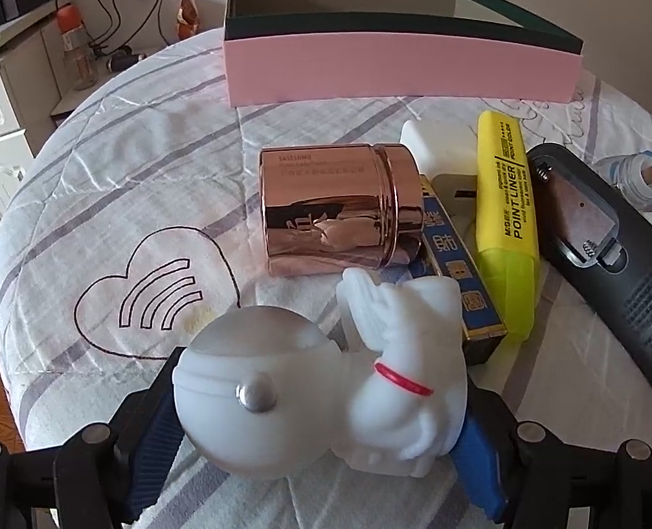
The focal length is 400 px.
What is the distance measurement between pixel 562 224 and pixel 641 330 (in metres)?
0.057

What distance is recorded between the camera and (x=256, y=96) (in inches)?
9.36

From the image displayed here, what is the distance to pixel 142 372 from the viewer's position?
0.381ft

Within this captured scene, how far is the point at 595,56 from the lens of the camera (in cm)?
143.6

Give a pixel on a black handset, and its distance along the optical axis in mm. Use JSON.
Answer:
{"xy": [641, 290], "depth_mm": 117}

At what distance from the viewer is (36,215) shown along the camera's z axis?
0.538 feet

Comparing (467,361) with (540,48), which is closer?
(467,361)

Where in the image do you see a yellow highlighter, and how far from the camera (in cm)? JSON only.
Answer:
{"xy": [506, 211], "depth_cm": 13.9}

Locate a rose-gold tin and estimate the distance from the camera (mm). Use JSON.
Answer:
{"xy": [337, 211], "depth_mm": 124}

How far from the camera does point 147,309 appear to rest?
13.2 cm

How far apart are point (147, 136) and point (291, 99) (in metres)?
0.095

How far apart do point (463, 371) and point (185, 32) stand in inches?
51.02

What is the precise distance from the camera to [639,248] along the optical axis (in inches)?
4.67

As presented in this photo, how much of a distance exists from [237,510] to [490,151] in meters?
0.158

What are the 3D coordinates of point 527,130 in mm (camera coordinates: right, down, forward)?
(137, -88, 234)

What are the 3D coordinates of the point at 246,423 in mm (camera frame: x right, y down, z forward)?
(-16, 32, 74)

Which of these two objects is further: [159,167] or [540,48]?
[540,48]

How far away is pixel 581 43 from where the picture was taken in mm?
245

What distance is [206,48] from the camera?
1.049 ft
